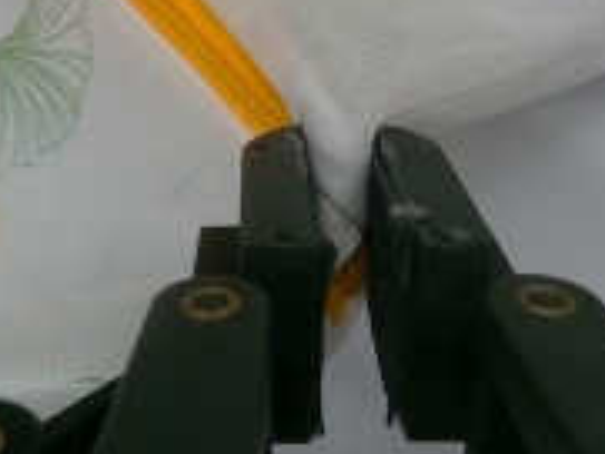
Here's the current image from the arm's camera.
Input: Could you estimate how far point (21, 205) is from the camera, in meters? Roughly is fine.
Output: 0.16m
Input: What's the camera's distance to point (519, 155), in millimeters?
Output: 140mm
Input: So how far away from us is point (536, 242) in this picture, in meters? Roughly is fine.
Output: 0.14m
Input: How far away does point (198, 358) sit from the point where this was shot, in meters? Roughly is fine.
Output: 0.07m
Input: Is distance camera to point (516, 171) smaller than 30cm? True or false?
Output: True
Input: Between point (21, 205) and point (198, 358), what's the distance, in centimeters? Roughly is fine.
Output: 11cm
